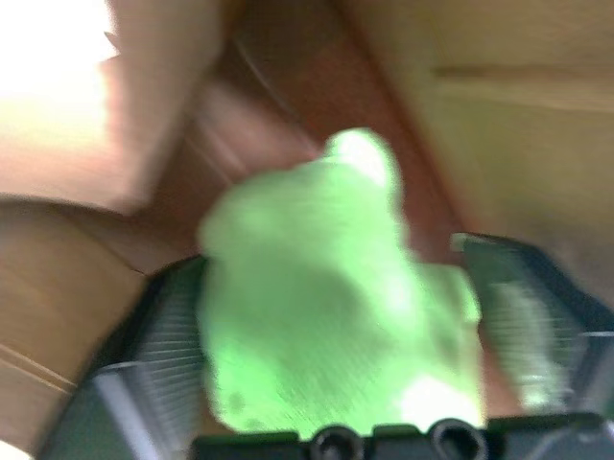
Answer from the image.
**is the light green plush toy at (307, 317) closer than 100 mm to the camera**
Yes

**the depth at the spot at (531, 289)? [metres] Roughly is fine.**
Roughly 0.08 m

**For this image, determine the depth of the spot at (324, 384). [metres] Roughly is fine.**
Roughly 0.08 m

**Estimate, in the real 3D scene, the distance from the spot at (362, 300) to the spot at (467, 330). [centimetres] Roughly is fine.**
Roughly 3 cm

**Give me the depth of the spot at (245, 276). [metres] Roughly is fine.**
Roughly 0.09 m

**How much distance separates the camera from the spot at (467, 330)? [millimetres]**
Roughly 94 mm

